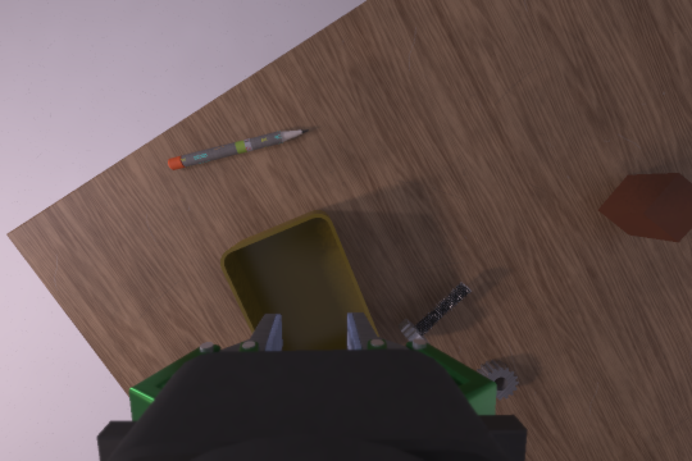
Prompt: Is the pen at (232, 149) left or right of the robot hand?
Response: Left.

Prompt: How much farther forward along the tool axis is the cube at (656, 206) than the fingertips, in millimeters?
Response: 88 millimeters.

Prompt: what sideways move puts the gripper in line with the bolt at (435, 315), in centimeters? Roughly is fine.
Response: 10 centimeters right.

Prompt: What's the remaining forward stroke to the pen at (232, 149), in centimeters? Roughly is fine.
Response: 11 centimeters.

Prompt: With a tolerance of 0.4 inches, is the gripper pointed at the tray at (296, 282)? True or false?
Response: False.

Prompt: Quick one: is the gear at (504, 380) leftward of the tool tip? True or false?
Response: False.

